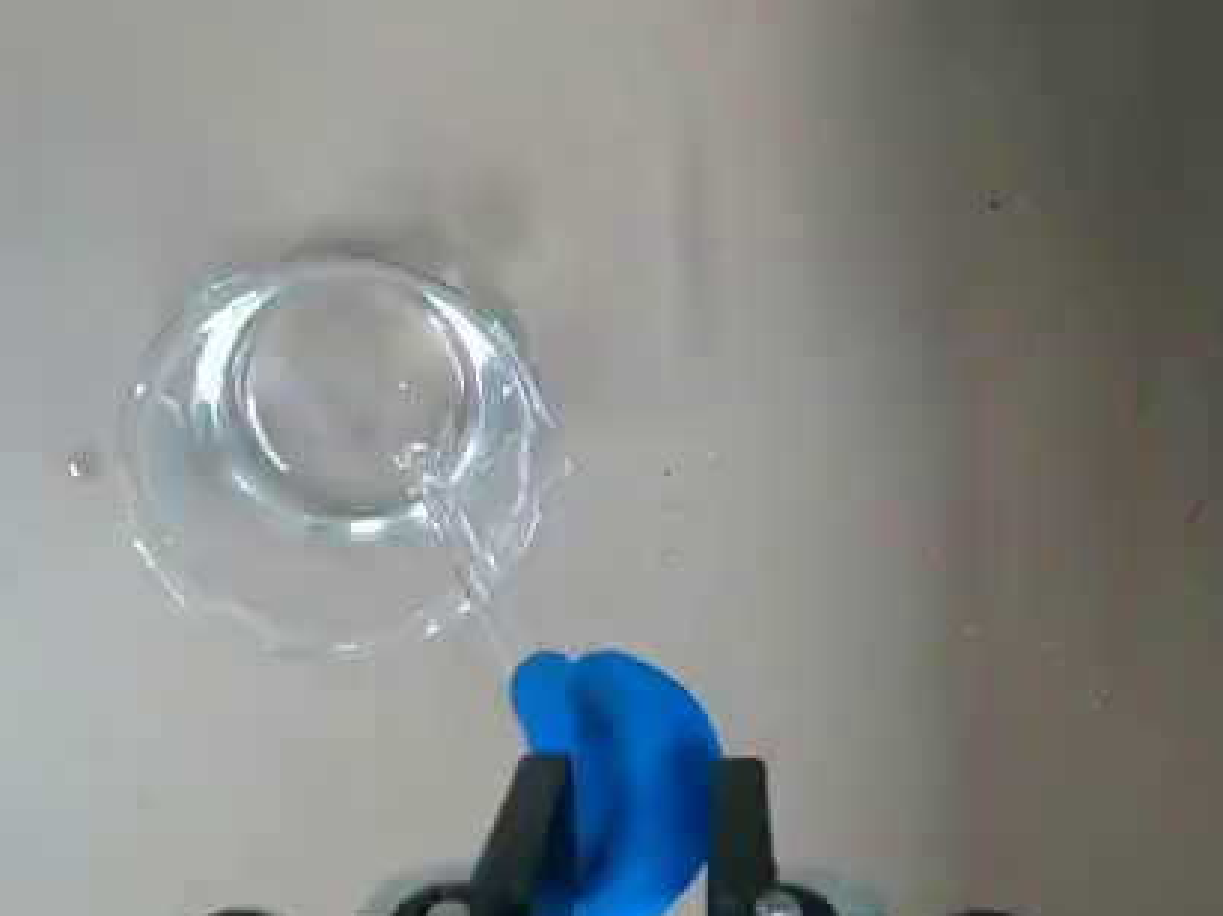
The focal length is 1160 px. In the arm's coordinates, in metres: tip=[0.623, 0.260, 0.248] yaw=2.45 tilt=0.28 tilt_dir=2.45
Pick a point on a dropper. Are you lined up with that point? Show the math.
Dropper: pixel (471, 554)
Where the gripper would land: (649, 812)
Gap right in the image ≈ -0.007 m
Gap up in the image ≈ -0.020 m (measured in the arm's xy plane; from this camera angle, the point appears above the landing spot)
Image right, in the arm's axes = (cos(yaw), sin(yaw)) = (cos(2.45), sin(2.45)) = (-0.770, 0.638)
Image up, in the arm's axes = (-sin(yaw), cos(yaw)) = (-0.638, -0.770)
Move = gap right × image right + gap up × image up = -0.007 × (-0.770, 0.638) + (-0.020) × (-0.638, -0.770) = (0.018, 0.011) m
Target = tip + move = (0.623, 0.260) + (0.018, 0.011) = (0.641, 0.271) m
Length of the move = √(0.018² + 0.011²) = 0.021 m
Lined up (within 0.02 m)? 0.021 ≥ 0.02, so no
